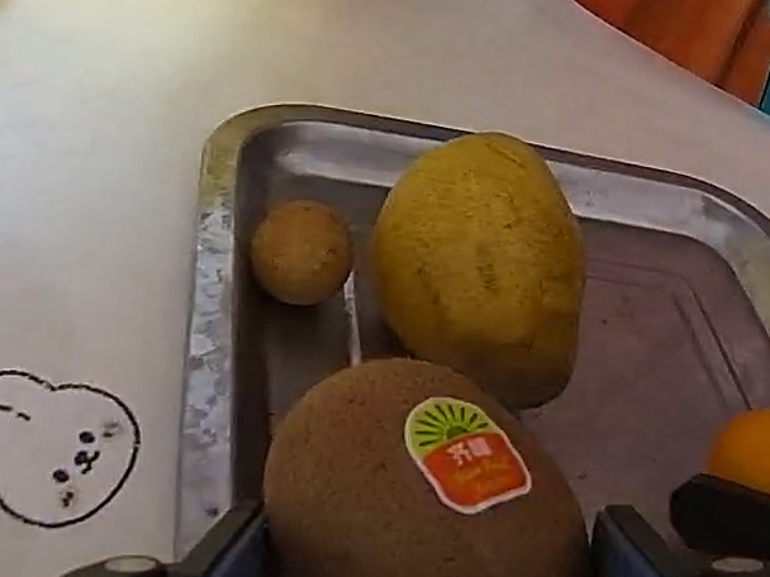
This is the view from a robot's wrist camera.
Q1. In this image, is the small brown round fruit located at x=300, y=249 narrower than 1 centimetre? Write 1 for yes and 0 for no.
A1. 0

Q2. Estimate the camera's range to the small brown round fruit located at x=300, y=249. Round it. Say it as you would aloud.
A2. Twenty-three centimetres

Q3. Not the pixel distance, the real one: how far is the small brown round fruit located at x=300, y=249 from the sticker located at x=456, y=444? Round it. Say it as you would aloud.
A3. Eleven centimetres

